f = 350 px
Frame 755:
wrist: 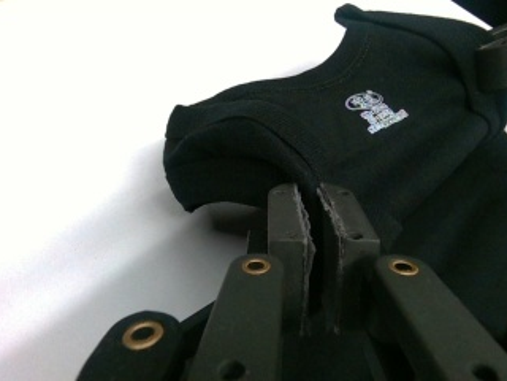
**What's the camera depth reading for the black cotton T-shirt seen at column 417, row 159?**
15.2 cm.

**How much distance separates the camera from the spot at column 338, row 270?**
8.1 cm.

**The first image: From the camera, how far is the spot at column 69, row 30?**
24.8 cm.

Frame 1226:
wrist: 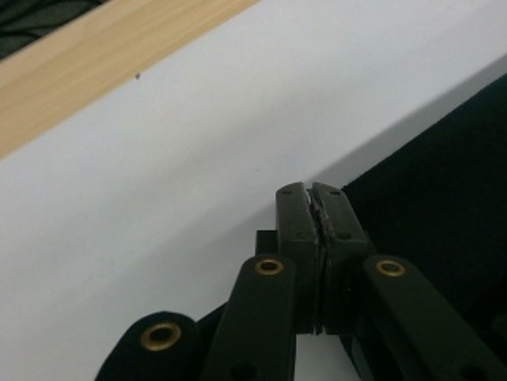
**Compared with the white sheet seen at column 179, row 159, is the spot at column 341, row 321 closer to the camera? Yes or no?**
Yes.

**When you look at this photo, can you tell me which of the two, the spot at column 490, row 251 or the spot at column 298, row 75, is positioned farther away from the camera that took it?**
The spot at column 298, row 75.

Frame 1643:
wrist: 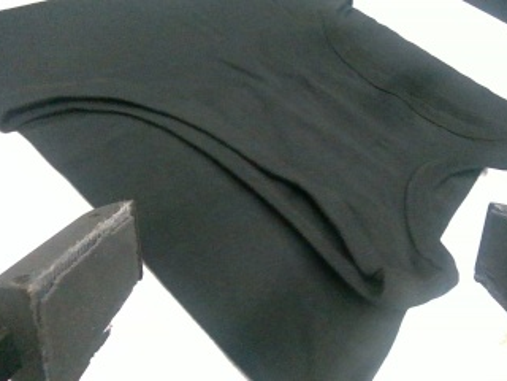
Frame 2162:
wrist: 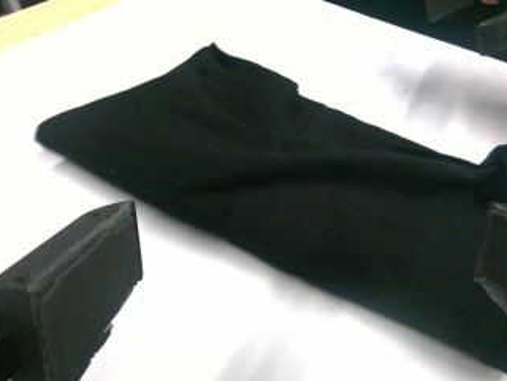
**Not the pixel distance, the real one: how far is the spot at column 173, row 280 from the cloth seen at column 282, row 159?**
11.2 cm.

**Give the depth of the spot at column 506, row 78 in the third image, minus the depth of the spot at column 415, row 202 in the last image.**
12.5 cm.

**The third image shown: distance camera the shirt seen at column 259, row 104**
25.1 cm.

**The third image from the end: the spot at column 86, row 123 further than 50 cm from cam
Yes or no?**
No.

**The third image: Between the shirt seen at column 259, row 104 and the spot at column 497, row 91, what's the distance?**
28.2 cm.

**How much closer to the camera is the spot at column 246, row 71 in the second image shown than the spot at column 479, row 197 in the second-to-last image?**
4.3 cm.

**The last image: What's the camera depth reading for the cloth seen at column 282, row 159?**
25.0 cm.

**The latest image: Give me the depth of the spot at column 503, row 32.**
22.6 cm.

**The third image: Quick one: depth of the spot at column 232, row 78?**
26.5 cm.

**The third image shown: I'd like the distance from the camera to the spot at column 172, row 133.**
22.0 cm.

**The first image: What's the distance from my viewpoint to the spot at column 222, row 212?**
19.1 cm.

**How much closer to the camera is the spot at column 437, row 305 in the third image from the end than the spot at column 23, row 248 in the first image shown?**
9.9 cm.

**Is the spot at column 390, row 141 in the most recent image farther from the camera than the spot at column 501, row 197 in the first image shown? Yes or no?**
Yes.

